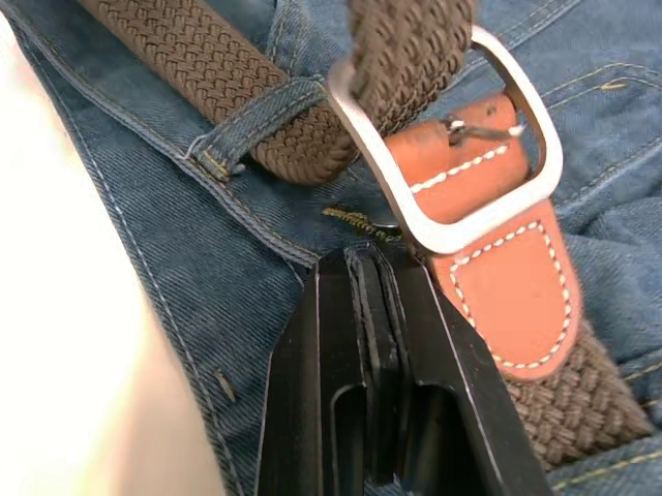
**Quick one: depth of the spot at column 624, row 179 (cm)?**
Roughly 13.9 cm.

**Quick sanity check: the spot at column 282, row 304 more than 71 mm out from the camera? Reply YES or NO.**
YES

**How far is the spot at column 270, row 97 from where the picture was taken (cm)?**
Roughly 12.6 cm.

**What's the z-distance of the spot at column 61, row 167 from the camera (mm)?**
About 137 mm from the camera.

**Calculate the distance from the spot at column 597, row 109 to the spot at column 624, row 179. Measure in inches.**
roughly 1.4 in

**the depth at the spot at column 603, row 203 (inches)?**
Close to 5.3 in.

